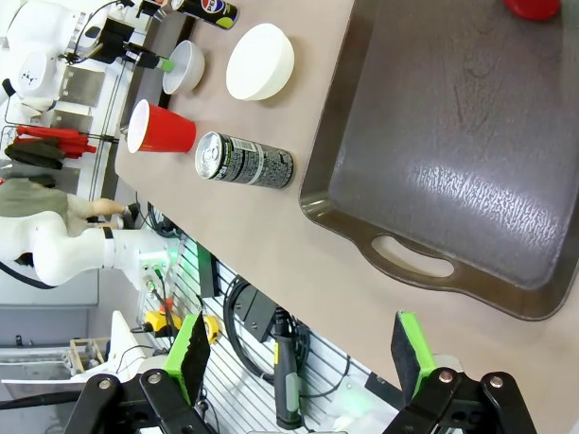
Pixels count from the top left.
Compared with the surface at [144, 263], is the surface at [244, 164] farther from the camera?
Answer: nope
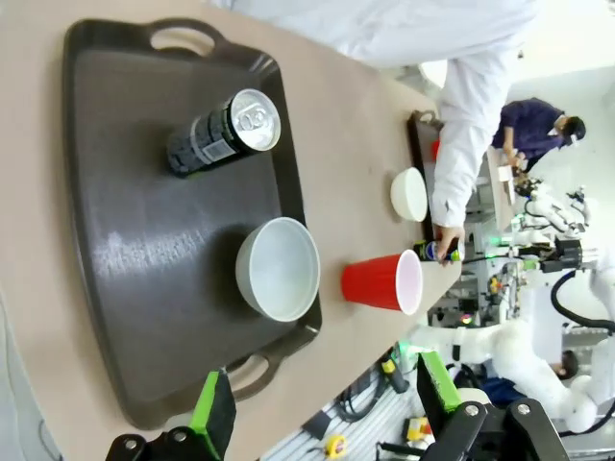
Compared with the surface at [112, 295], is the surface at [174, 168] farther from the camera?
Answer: yep
